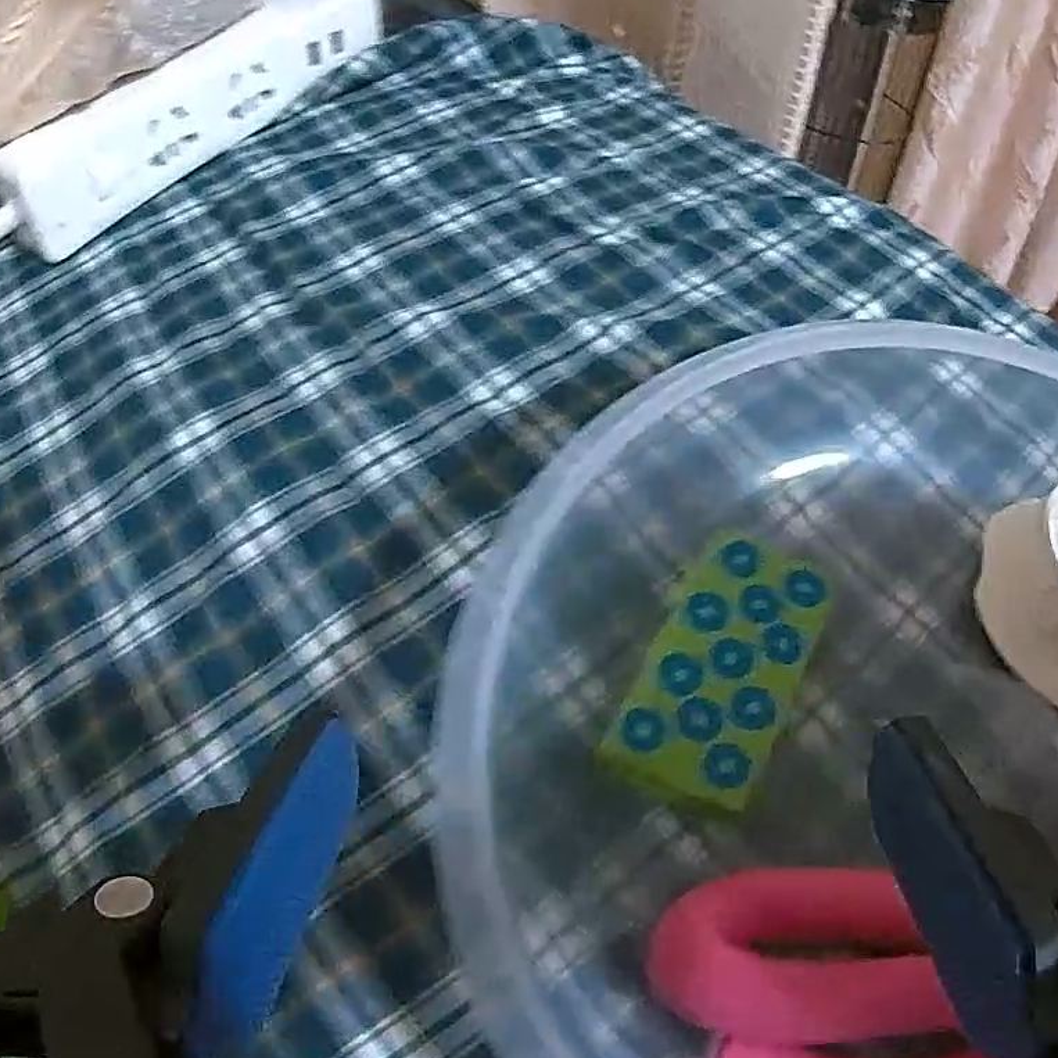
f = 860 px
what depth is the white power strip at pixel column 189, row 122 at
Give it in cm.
28.3
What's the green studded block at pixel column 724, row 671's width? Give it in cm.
3.3
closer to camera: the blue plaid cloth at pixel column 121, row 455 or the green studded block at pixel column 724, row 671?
green studded block
